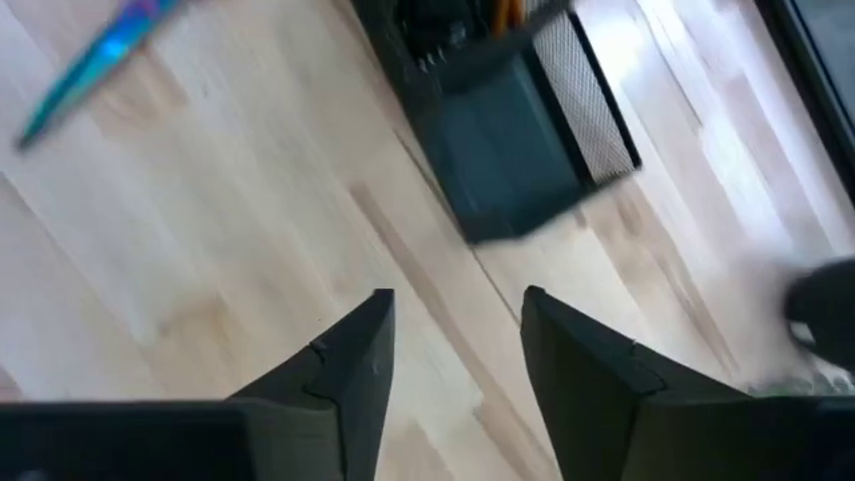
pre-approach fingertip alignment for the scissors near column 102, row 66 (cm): left by 17; up by 6
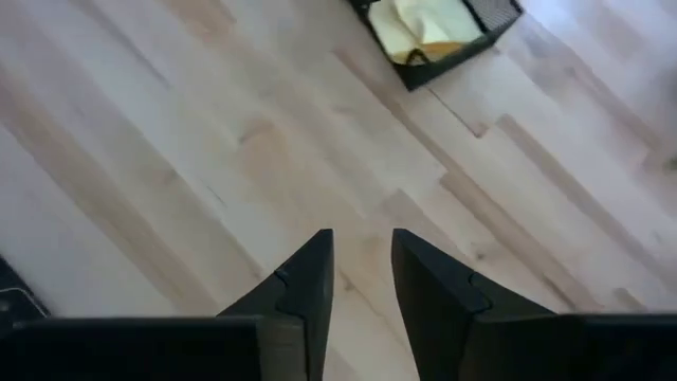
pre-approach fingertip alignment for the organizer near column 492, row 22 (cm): right by 14; up by 9
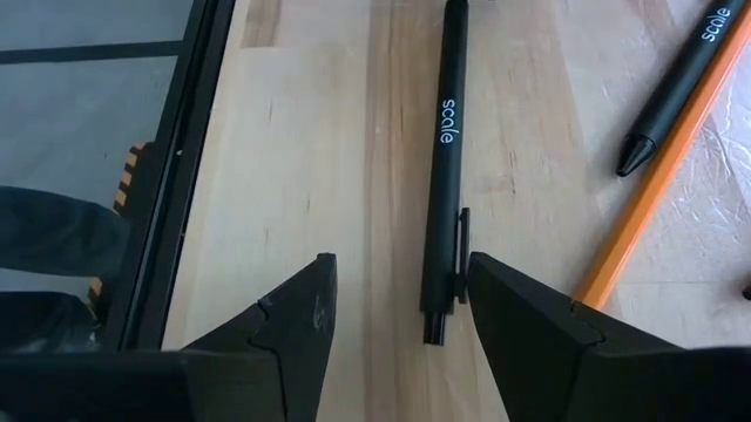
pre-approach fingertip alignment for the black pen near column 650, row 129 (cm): right by 8; up by 4
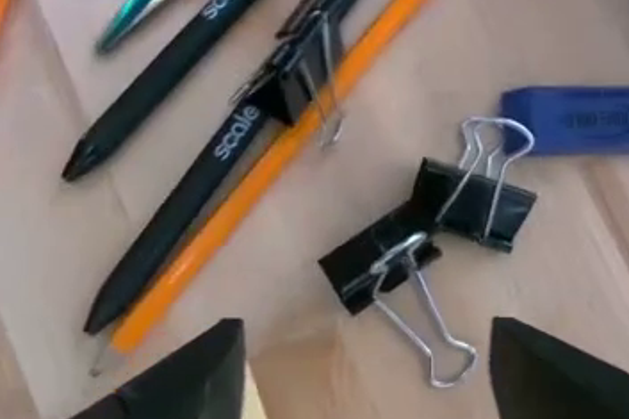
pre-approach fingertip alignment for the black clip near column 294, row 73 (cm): left by 2; up by 5
